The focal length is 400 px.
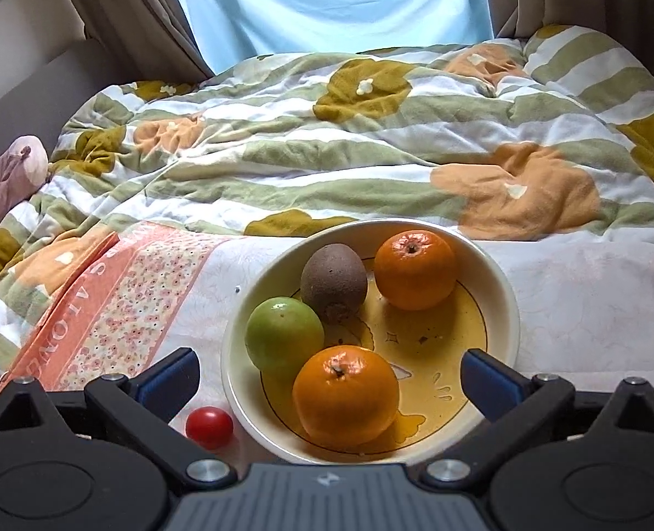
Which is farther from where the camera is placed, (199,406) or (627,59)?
(627,59)

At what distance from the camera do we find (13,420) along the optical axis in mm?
66

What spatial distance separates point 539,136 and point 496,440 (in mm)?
745

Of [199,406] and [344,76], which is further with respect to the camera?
[344,76]

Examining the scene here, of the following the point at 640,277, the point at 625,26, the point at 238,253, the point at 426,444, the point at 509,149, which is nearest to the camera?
the point at 426,444

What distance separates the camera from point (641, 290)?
24.8 cm

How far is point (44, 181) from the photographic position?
0.997 meters

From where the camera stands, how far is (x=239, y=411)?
0.788 ft

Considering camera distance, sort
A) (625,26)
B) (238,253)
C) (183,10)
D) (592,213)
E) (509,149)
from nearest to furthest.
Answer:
(238,253)
(592,213)
(509,149)
(625,26)
(183,10)

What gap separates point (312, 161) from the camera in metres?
0.815

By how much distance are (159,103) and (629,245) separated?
1382 millimetres

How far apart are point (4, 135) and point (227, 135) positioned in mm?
843

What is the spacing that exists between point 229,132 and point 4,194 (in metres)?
0.703

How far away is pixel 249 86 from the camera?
118.6 centimetres

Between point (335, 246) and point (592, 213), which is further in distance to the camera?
point (592, 213)

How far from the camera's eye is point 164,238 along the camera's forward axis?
0.481 metres

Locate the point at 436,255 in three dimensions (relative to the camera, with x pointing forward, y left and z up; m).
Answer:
(0.270, -0.074, 0.007)

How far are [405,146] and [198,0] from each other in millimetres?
1231

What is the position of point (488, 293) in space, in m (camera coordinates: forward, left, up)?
(0.267, -0.111, -0.020)

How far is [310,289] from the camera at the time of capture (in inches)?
11.49

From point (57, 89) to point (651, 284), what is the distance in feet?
5.650

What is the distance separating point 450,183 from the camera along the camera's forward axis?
63.5cm

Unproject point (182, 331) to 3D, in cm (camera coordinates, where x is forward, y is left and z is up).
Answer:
(35.0, 13.0, -6.0)
